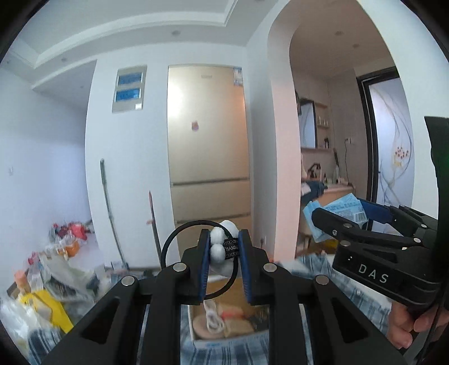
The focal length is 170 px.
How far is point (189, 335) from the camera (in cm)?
25.8
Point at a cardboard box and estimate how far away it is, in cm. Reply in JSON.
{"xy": [234, 297], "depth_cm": 38.4}
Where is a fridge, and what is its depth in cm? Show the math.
Location: (206, 119)
Opposite edges: (168, 150), (248, 146)
Span in the image = √((248 - 168)² + (150 - 146)²) = 80 px
Real span ≈ 51.1 cm
Depth = focal length · real span / span in the image = 170 · 51.1 / 80 = 108.6 cm
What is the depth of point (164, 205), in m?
1.53
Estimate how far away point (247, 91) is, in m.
1.57
